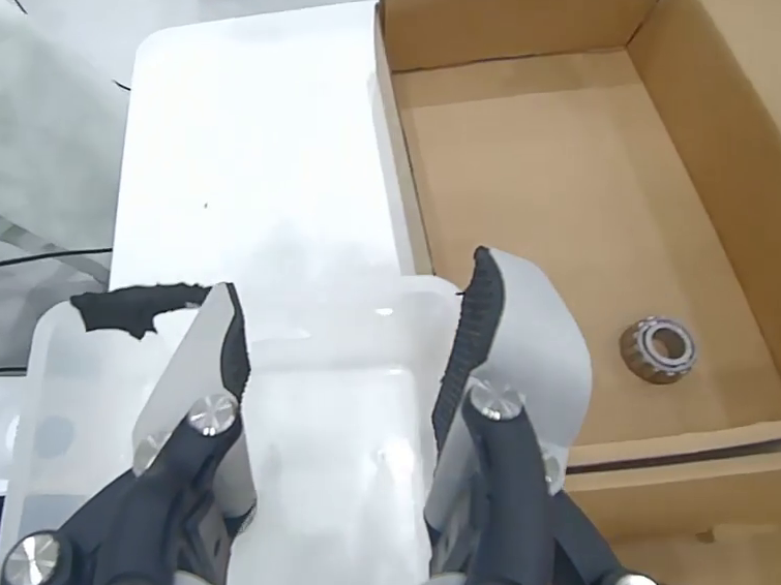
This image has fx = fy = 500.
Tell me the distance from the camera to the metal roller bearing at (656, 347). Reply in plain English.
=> Approximately 28.3 cm.
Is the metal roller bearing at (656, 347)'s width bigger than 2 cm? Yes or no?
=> yes
